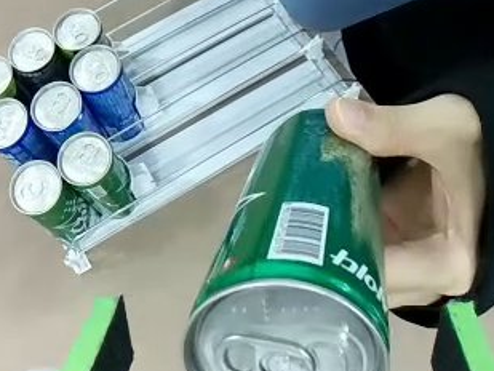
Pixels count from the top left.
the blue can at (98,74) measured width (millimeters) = 48
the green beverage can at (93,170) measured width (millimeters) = 47
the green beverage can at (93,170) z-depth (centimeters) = 50.1
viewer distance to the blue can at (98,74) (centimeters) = 53.5
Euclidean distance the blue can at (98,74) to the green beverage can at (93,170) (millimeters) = 98
